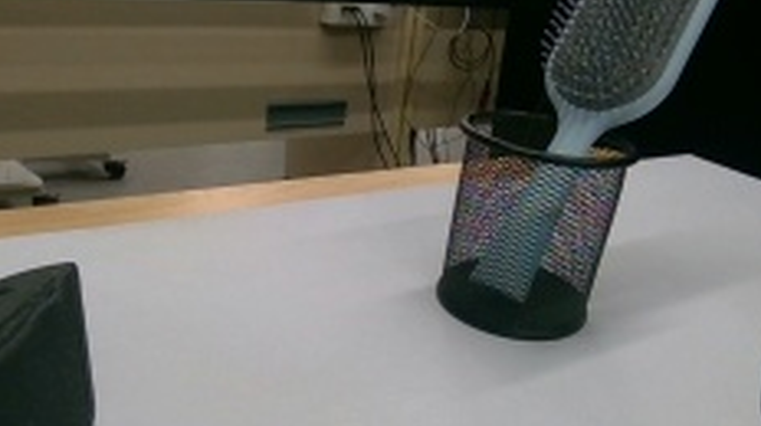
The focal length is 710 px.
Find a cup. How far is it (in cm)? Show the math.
Pixel: (539, 198)
Opposite edges: (459, 207), (603, 250)
Apparent span = √((603 − 459)² + (250 − 207)²) = 150 px
Real span ≈ 7.5 cm
Distance = focal length × real span ÷ apparent span = 710 × 7.5 ÷ 150 = 35.5 cm
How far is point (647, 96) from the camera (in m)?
0.358
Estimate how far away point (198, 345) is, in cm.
33.1
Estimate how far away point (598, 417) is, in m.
0.307
